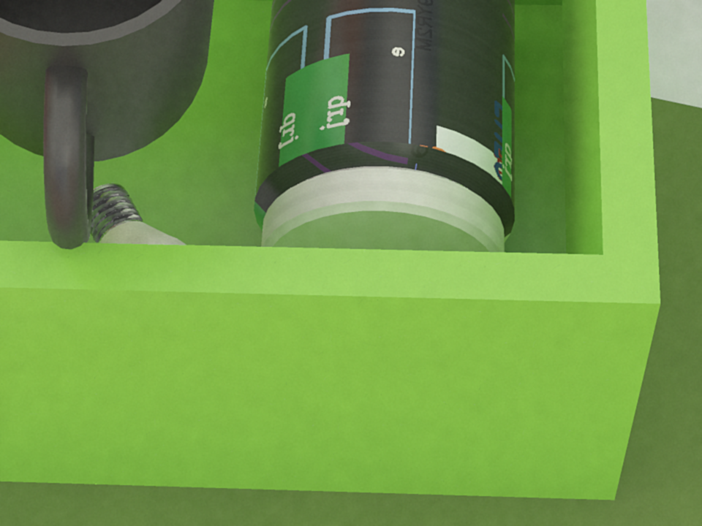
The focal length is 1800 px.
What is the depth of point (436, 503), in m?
0.542
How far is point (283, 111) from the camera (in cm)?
53.5
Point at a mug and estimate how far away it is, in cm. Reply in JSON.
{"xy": [115, 78], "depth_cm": 43.9}
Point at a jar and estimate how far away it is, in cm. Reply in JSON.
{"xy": [388, 126], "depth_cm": 51.3}
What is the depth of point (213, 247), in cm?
45.0
